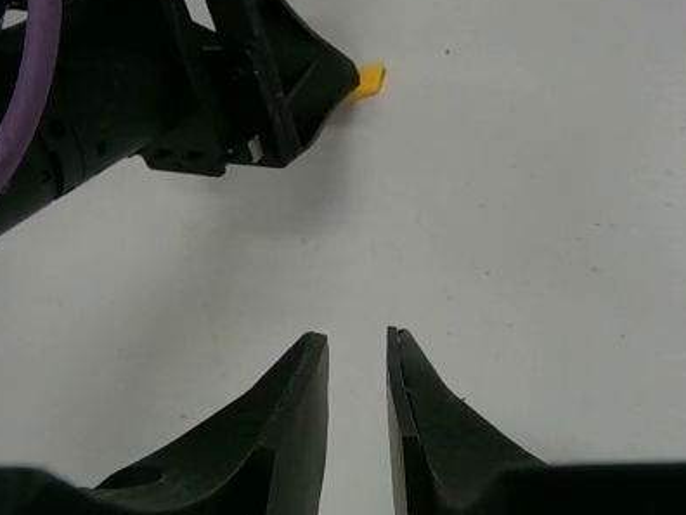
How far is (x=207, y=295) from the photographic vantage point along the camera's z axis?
384mm

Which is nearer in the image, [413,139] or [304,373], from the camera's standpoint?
[304,373]

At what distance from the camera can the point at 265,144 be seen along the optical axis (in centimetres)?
27.2

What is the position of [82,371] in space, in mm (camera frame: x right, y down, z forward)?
(-164, 72, 439)

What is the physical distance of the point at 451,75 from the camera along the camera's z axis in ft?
1.021

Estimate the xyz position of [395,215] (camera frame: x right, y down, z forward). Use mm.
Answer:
(25, -19, 319)

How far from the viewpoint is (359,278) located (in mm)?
327

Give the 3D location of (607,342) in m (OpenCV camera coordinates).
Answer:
(0.102, 0.033, 0.258)

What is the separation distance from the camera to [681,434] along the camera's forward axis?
23.9cm

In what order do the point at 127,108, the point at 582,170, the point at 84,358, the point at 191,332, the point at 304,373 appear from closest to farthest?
the point at 304,373
the point at 127,108
the point at 582,170
the point at 191,332
the point at 84,358

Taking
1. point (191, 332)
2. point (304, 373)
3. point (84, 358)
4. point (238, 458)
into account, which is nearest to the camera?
point (238, 458)

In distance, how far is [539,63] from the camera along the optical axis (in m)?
0.287

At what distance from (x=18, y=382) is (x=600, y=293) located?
394 millimetres

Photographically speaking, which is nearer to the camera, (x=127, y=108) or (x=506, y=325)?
(x=127, y=108)

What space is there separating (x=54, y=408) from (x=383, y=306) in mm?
256

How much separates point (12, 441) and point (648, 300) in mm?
418

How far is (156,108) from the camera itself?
0.814 ft

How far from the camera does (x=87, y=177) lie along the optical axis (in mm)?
239

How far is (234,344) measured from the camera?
14.48 inches

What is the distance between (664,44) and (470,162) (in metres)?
0.090

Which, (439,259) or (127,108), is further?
(439,259)

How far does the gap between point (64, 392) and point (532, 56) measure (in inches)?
13.70

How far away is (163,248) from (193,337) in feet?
0.191
